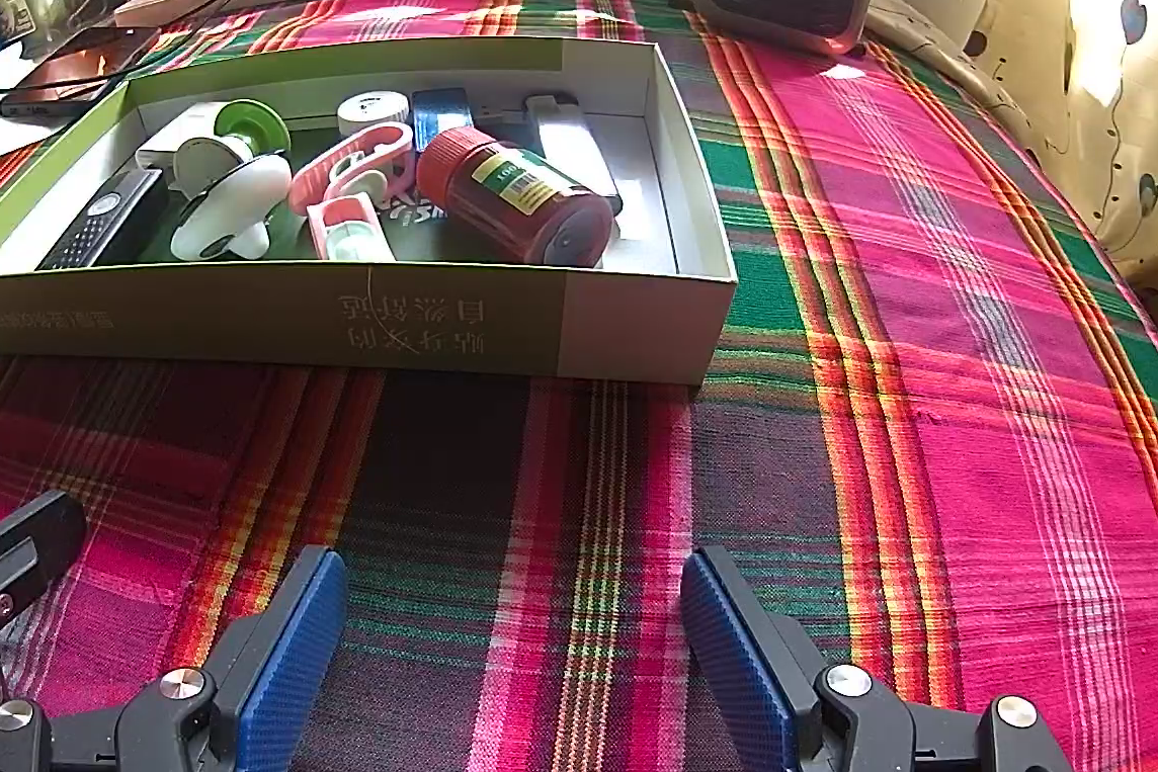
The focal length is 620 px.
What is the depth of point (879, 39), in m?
0.379
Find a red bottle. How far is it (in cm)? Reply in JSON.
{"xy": [543, 217], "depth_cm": 15.0}
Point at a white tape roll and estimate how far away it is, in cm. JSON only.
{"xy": [374, 107], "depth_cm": 21.1}
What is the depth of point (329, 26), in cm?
33.0
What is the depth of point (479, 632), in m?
0.118
